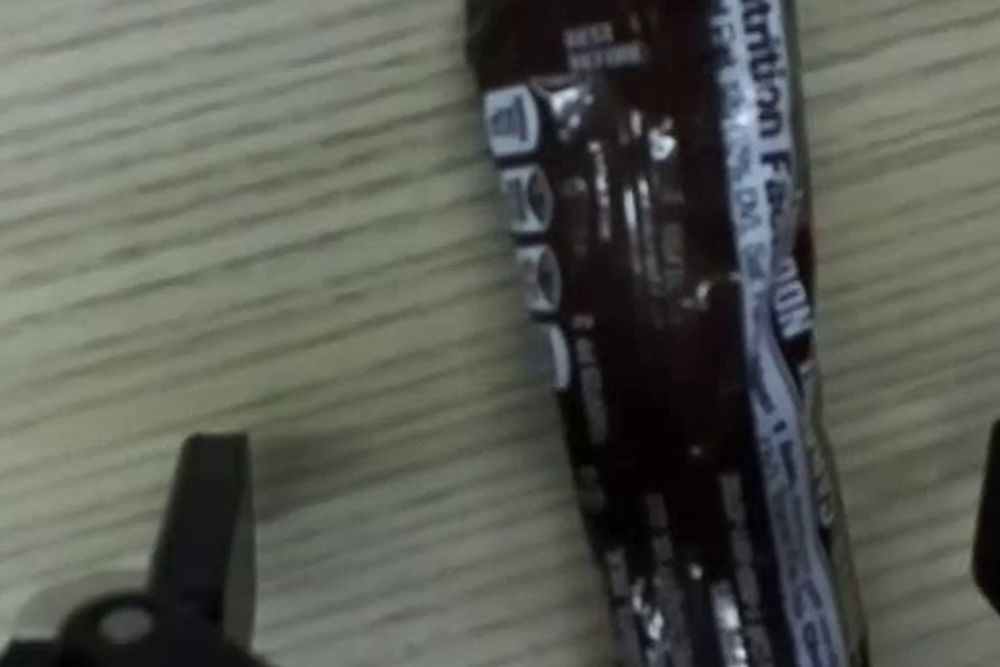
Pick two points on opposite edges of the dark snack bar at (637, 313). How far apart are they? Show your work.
Physical size: about 3.0 cm
Endpoints: (530, 325), (814, 295)
Size in pixels = sqrt((814 - 530)^2 + (325 - 295)^2) = 286 px
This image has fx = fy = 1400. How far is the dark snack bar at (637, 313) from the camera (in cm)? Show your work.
Distance from the camera = focal length * physical size / size in pixels = 1400 * 3.0 / 286 = 14.7 cm
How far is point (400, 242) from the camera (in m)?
0.17
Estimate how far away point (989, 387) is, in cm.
17.5
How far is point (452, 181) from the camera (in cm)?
16.4
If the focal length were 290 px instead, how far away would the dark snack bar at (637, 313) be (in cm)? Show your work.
Distance from the camera = focal length * physical size / size in pixels = 290 * 3.0 / 286 = 3.0 cm
